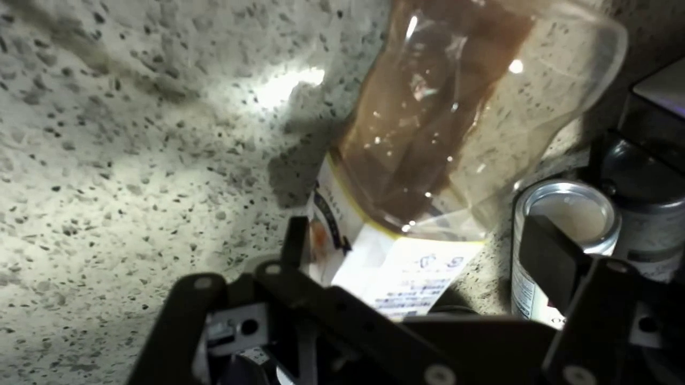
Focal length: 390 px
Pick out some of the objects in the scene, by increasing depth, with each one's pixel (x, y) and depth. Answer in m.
1. metal can: [648, 193], 0.208 m
2. metal can: [583, 212], 0.219 m

